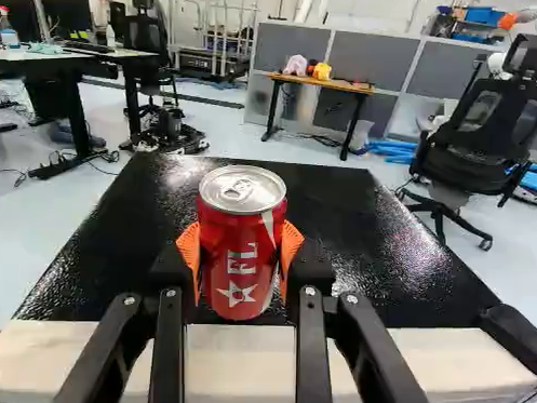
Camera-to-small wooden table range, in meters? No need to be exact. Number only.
2.4
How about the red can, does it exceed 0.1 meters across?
No
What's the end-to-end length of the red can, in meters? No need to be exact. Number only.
0.1
